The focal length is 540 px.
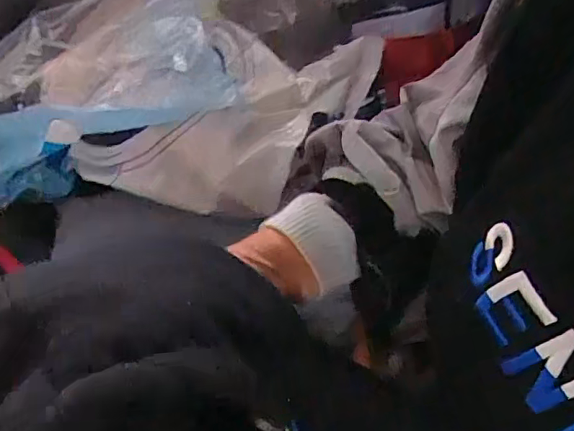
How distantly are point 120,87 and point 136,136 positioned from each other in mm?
76

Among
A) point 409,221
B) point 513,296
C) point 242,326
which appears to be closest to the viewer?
point 513,296

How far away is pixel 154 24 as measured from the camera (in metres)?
0.853

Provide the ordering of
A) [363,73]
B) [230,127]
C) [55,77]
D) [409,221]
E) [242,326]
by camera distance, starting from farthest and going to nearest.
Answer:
1. [363,73]
2. [55,77]
3. [230,127]
4. [409,221]
5. [242,326]

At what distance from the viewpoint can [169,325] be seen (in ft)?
0.874

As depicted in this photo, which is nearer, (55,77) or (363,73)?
(55,77)

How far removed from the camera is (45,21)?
990mm

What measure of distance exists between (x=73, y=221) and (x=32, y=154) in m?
0.121

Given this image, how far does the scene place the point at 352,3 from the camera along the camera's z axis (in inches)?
52.06

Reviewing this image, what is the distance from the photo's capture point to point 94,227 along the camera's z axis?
850mm

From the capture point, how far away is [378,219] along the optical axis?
0.396 metres

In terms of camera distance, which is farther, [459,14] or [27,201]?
[459,14]

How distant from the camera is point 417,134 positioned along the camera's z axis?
1.220ft

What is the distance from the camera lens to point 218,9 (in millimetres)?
986

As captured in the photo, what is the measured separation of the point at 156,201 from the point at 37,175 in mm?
214

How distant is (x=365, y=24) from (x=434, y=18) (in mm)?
182

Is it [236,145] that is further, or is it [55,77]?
[55,77]

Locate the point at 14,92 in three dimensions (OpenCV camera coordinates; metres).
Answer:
(-0.431, -0.193, 0.864)

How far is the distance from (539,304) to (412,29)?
49.89 inches

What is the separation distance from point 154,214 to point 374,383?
0.499 m

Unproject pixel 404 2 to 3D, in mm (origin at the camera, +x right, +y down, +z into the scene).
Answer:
(277, -502, 1344)

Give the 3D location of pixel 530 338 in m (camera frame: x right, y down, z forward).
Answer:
(0.107, 0.054, 0.238)

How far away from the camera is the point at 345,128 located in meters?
0.375
